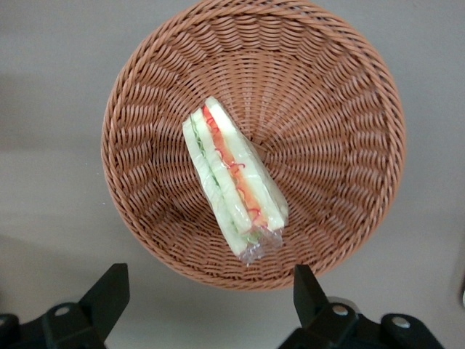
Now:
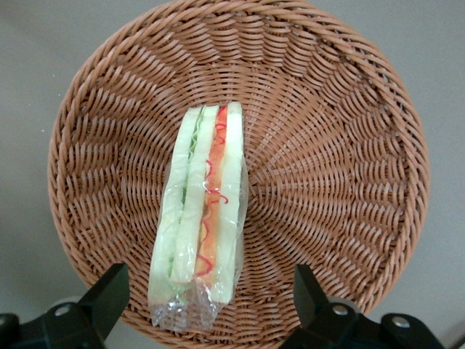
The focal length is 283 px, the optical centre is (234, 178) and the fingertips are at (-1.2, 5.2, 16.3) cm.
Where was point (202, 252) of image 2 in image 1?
[248, 206]
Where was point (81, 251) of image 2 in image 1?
[162, 249]
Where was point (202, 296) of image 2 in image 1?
[265, 231]
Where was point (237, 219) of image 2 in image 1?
[257, 172]
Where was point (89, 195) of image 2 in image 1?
[147, 210]
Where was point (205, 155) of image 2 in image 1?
[212, 146]
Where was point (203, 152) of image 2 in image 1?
[209, 145]
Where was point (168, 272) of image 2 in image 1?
[235, 230]
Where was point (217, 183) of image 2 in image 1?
[231, 158]
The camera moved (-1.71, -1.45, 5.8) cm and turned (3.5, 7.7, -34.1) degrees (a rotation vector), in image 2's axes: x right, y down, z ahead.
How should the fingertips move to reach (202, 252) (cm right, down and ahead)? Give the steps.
Same point in image 1: (248, 206)
Lens distortion: small
With the camera's turn undone = (248, 206) rotated by (-3.5, -7.7, 34.1) degrees = (189, 215)
Disparity in y = 215 - 252 = -37 px
Pixels from centre = 215 - 178 = 37 px
Depth = (focal length × move down - pixels from centre × move ahead) / disparity = (283 × (-1.45) - 37 × 5.8) / (-37) = (-410.35 - 214.6) / (-37) = -624.95 / (-37) = 16.9 cm
Right of the camera = (x - centre x) × depth / focal length = (202 - 234) × 16.9 / 283 = -1.9 cm
Down from the camera = (y - centre y) × depth / focal length = (252 - 178) × 16.9 / 283 = 4.4 cm
From the fingertips = (right, down, depth) - fingertips = (-1.9, 4.4, 16.9) - (-1.2, 5.2, 16.3) = (-0.7, -0.8, 0.6) cm
Between the fingers? maybe
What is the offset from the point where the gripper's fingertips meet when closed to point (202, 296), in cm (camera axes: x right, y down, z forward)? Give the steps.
Same point in image 1: (265, 231)
Lens distortion: small
With the camera's turn undone = (265, 231) rotated by (-3.5, -7.7, 34.1) degrees = (189, 246)
Disparity in y = 246 - 296 = -50 px
Pixels from centre = 246 - 178 = 68 px
Depth = (focal length × move down - pixels from centre × move ahead) / disparity = (283 × (-1.45) - 68 × 5.8) / (-50) = (-410.35 - 394.4) / (-50) = -804.75 / (-50) = 16.1 cm
Right of the camera = (x - centre x) × depth / focal length = (202 - 234) × 16.1 / 283 = -1.8 cm
Down from the camera = (y - centre y) × depth / focal length = (296 - 178) × 16.1 / 283 = 6.7 cm
From the fingertips = (right, down, depth) - fingertips = (-1.8, 6.7, 16.1) - (-1.2, 5.2, 16.3) = (-0.6, 1.5, -0.2) cm
Between the fingers? maybe
